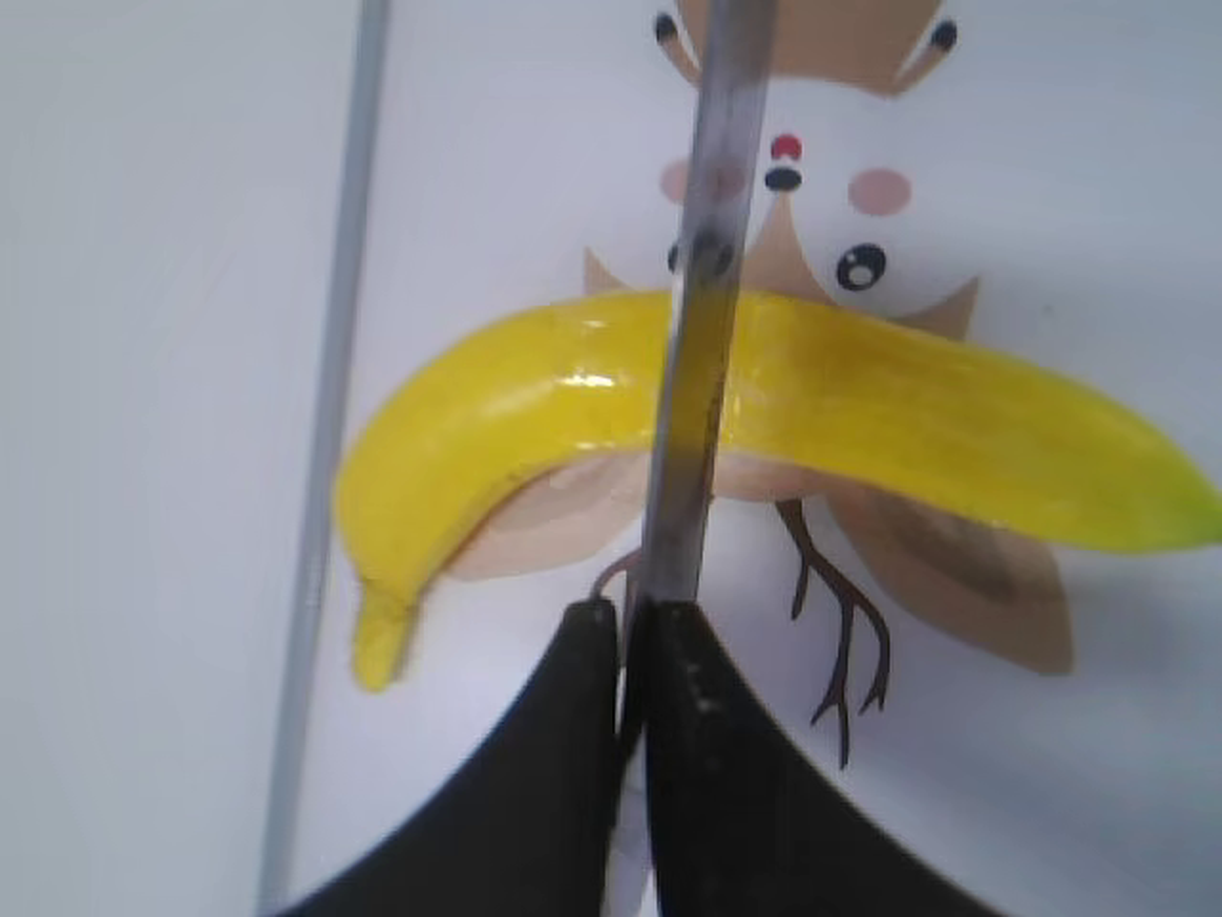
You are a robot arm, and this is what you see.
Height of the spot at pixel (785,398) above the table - 3.3 cm.
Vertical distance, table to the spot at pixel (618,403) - 3.4 cm.
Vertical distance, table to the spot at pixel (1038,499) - 2.8 cm.
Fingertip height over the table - 10.1 cm.
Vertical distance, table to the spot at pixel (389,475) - 3.3 cm.
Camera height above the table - 22.0 cm.
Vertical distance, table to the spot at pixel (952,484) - 2.8 cm.
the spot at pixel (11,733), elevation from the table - 0.0 cm.
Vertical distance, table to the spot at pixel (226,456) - 0.0 cm.
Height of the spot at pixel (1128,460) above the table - 2.8 cm.
